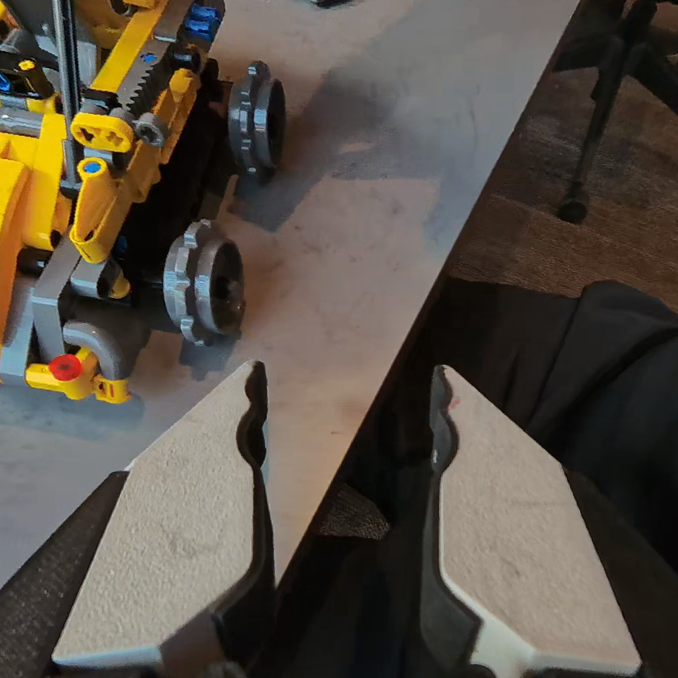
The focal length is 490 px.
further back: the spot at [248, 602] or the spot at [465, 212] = the spot at [465, 212]
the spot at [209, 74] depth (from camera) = 209 mm
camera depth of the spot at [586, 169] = 1121 mm
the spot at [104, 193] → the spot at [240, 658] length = 128 mm
